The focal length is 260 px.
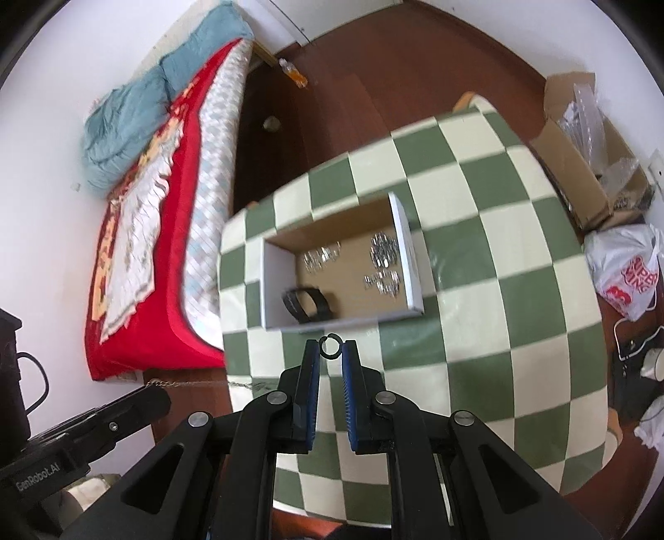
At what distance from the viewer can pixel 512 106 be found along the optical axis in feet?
1.986

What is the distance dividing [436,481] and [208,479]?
0.191 feet

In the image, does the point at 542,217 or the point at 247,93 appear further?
the point at 247,93

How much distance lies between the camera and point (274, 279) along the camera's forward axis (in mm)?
332

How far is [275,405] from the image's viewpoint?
72mm

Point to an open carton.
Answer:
(581, 165)

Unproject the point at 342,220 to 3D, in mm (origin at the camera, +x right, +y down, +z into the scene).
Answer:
(14, -74, 300)

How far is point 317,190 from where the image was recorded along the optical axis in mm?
388

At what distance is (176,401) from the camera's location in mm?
1257

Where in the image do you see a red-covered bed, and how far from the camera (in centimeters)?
(157, 232), 56.4 centimeters

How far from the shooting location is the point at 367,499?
25.6 centimetres

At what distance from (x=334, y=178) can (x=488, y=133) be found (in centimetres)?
24.7

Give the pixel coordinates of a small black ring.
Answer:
(330, 347)

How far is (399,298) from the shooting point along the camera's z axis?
294mm

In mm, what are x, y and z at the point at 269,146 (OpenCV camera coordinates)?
(-322, -716, 1192)

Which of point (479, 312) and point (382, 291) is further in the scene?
point (382, 291)

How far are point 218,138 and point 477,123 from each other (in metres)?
0.711

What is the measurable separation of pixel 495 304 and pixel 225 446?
0.909 ft

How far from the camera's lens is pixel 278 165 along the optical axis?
3.662 feet

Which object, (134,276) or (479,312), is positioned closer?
(479,312)
